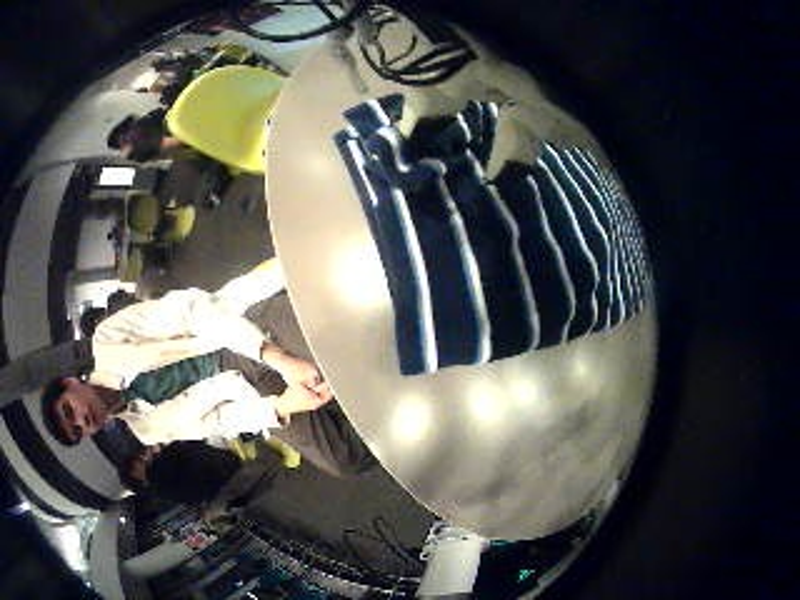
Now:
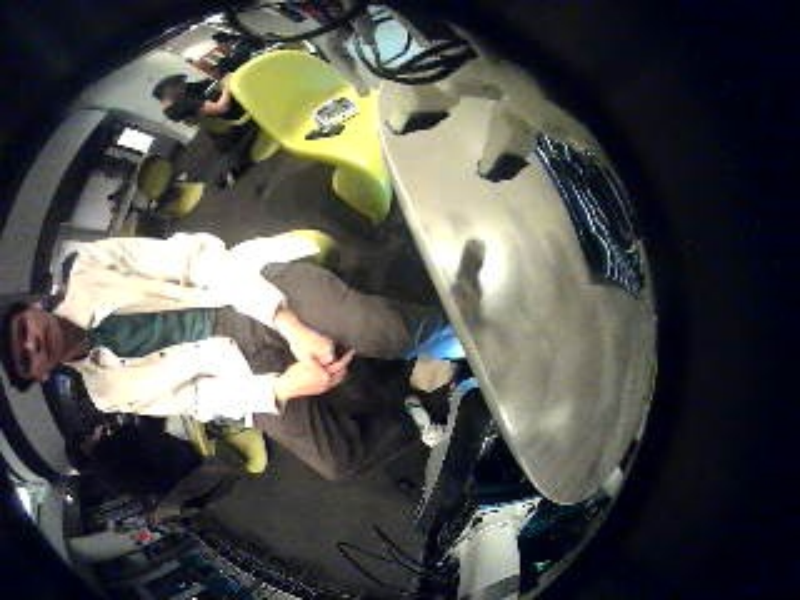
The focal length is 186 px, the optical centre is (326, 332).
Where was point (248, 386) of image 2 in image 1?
[257, 409]
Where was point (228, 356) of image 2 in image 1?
[238, 385]
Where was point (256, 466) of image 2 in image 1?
[292, 461]
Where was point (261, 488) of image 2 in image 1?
[298, 482]
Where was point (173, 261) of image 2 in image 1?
[172, 322]
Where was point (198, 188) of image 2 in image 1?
[189, 212]
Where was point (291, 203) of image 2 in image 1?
hidden
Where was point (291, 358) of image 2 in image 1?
[284, 383]
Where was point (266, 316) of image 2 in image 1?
[255, 353]
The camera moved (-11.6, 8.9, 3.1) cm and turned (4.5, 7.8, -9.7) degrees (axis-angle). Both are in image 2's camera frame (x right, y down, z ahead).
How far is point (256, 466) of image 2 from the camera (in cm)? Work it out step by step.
Same point in image 1: (292, 461)
Lens distortion: too large to triangulate
Estimated depth ≈ 107.8 cm
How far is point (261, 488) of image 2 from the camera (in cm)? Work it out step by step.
Same point in image 1: (298, 482)
Lens distortion: too large to triangulate
Estimated depth ≈ 121.6 cm
